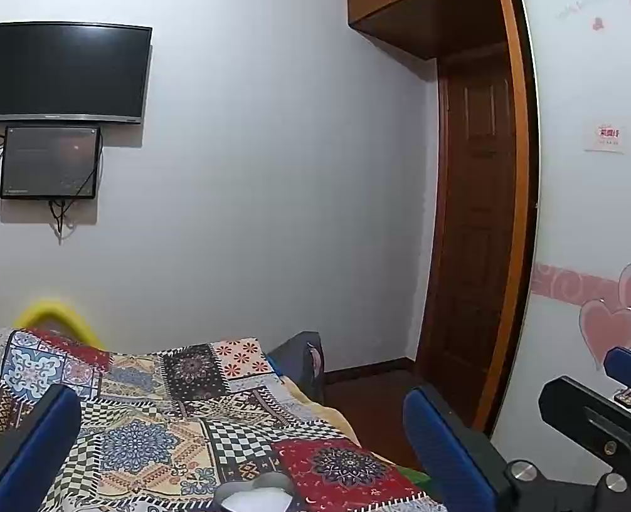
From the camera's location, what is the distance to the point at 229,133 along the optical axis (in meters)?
1.626

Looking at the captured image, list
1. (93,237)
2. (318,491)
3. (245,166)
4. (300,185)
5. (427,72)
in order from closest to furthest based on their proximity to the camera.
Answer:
(318,491) < (93,237) < (245,166) < (300,185) < (427,72)

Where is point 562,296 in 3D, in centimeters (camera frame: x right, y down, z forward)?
(82.2, 11.3, 107.1)

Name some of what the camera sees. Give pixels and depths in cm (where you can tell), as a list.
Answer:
- wardrobe (617, 188)
- patchwork bed cover (140, 450): 46.4 cm
- wooden door (473, 251): 205.6 cm
- purple heart-shaped tin (256, 510): 37.3 cm

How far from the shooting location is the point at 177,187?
5.026ft

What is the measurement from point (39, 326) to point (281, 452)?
1266mm

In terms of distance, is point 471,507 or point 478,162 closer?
point 471,507

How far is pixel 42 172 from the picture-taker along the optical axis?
3.787ft

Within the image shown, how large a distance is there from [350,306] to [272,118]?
1084mm

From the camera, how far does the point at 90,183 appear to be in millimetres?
1268

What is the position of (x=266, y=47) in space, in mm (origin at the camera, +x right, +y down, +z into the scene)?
(-194, -1012, 1670)

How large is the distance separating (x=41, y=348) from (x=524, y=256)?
4.576ft

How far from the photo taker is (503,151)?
1.872 metres

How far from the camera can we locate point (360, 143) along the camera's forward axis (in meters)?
2.040

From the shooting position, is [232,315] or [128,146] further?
[232,315]

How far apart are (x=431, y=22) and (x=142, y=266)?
1.902 metres

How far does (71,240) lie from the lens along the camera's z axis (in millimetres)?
1309

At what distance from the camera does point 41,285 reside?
125.5 cm
